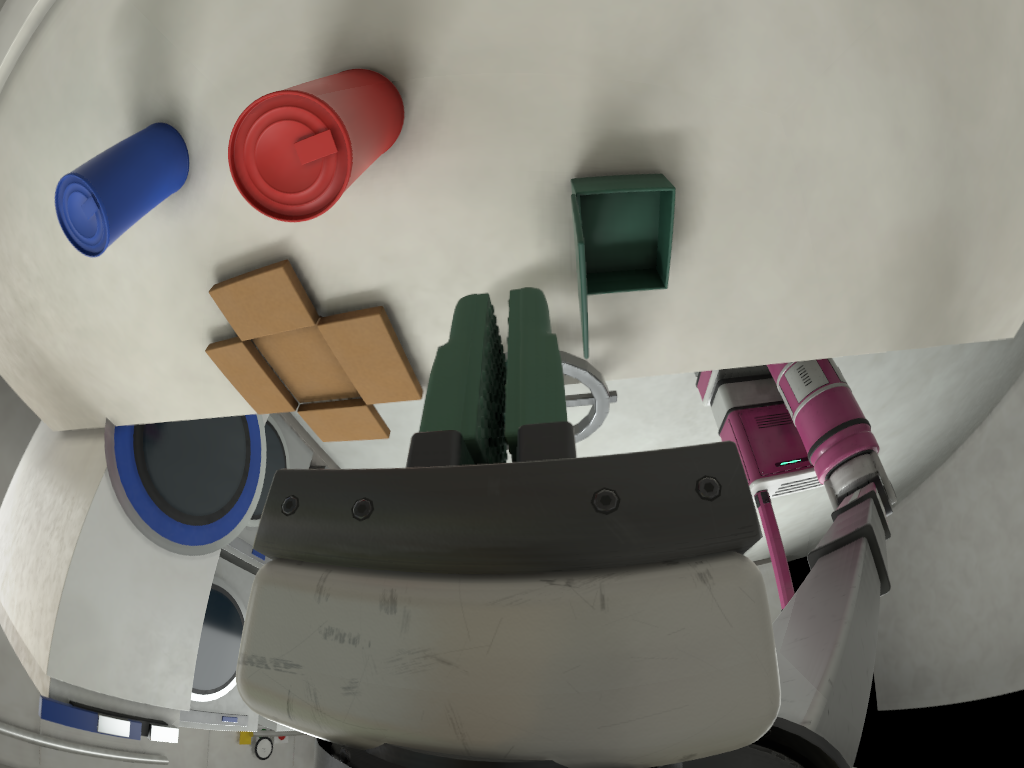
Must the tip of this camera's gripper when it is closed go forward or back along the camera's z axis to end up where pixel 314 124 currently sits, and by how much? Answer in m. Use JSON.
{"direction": "forward", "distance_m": 0.029}

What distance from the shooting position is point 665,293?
381mm

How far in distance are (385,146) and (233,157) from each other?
111 mm

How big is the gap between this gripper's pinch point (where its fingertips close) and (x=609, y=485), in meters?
0.08

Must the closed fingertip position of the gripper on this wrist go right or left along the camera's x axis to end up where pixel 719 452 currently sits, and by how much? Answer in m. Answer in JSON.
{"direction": "right", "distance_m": 0.038}

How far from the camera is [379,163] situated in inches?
11.09

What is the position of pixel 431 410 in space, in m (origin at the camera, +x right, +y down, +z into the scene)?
(-0.018, 0.006, 0.088)

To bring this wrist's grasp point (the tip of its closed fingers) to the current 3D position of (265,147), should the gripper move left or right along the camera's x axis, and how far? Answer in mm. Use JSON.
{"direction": "left", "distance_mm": 137}

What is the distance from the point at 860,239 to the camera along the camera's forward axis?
0.30 m

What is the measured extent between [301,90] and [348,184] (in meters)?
0.06

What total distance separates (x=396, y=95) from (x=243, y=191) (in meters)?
0.14

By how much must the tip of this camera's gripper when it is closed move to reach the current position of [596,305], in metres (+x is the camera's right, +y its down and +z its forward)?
(0.088, -0.065, 0.265)

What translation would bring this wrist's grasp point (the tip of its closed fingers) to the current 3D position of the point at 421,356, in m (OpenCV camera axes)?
(-0.105, -0.016, 0.323)

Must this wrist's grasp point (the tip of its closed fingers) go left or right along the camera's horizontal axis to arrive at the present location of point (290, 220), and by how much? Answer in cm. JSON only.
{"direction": "left", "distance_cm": 13.2}

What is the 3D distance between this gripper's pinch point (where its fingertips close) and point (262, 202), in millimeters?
187

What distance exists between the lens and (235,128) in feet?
0.49

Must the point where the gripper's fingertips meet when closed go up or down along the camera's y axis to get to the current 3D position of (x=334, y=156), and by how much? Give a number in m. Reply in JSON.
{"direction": "up", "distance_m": 0.107}

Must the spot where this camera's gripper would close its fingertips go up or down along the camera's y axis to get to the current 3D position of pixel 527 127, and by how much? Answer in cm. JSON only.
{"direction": "up", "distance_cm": 18.3}

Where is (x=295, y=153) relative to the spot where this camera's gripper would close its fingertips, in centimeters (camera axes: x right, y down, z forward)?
(-11.9, -11.1, 4.0)

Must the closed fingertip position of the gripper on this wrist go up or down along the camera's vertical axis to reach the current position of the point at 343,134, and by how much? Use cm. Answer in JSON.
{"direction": "up", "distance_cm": 11.2}
